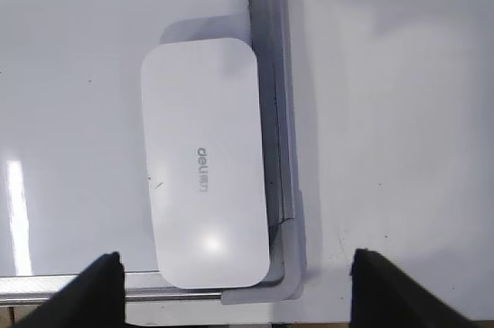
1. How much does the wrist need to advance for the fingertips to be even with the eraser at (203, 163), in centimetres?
Approx. 10.9 centimetres
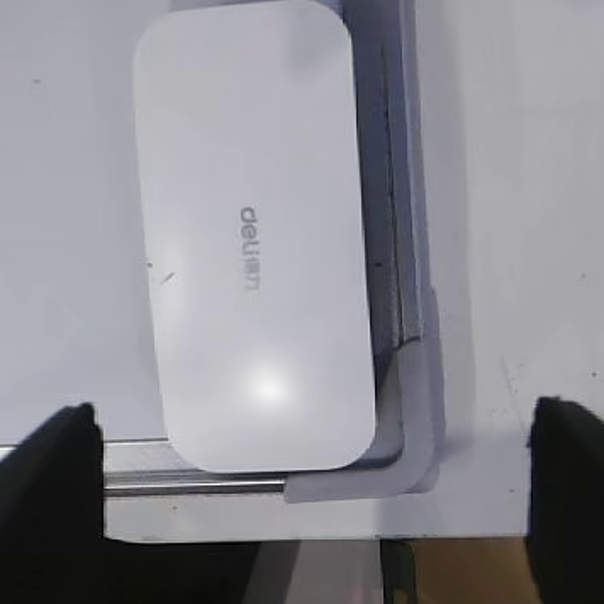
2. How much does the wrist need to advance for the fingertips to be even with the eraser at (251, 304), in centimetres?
Approx. 10.3 centimetres
